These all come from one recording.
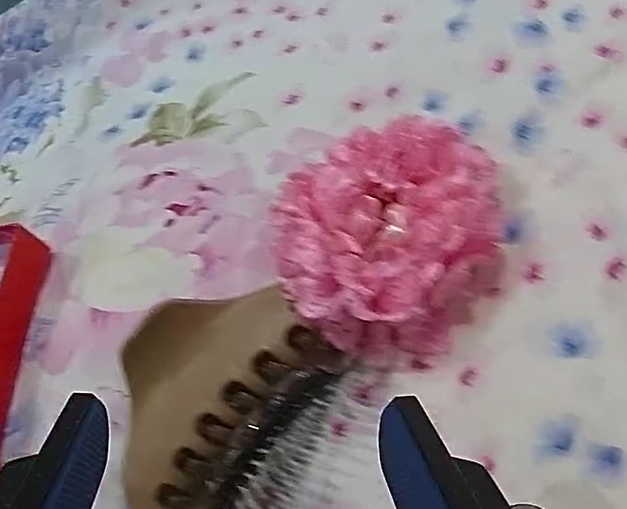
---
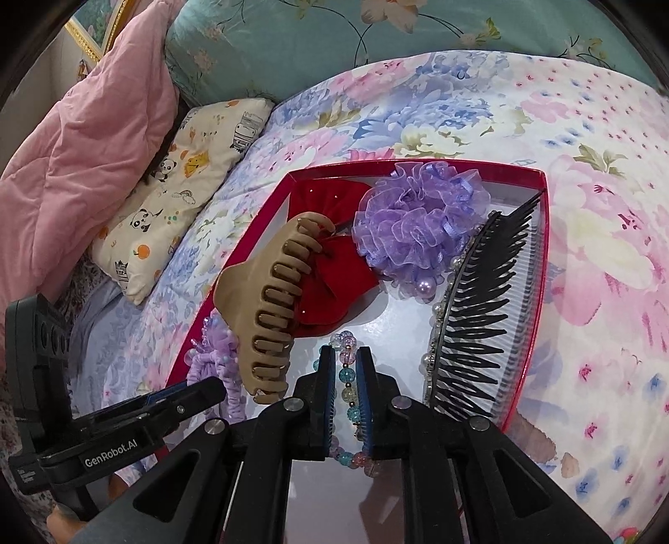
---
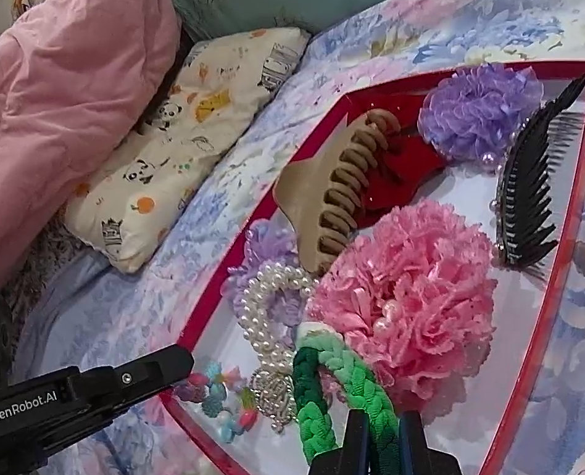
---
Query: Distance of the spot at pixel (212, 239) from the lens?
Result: About 36.4 cm
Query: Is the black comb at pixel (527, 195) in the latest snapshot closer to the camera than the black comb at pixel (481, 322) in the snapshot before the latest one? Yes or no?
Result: No
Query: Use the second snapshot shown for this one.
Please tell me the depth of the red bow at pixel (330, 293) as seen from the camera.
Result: About 15.4 cm
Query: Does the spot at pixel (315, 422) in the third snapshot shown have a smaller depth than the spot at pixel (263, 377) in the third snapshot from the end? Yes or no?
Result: Yes
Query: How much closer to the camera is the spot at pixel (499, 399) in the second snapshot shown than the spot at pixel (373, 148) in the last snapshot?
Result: 14.2 cm
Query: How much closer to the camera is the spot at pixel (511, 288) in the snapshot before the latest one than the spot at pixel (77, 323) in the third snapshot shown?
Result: 39.2 cm
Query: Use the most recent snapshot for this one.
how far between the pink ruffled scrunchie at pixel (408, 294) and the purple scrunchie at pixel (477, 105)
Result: About 13.6 cm
